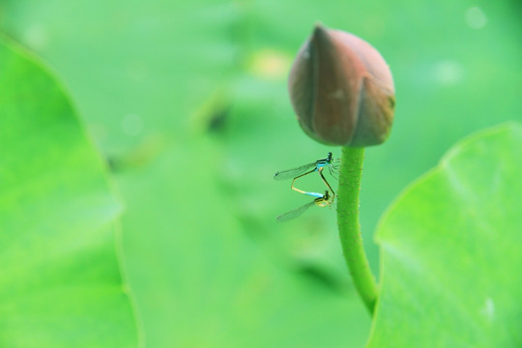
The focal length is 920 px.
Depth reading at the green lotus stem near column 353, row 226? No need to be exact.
Close to 0.29 m.
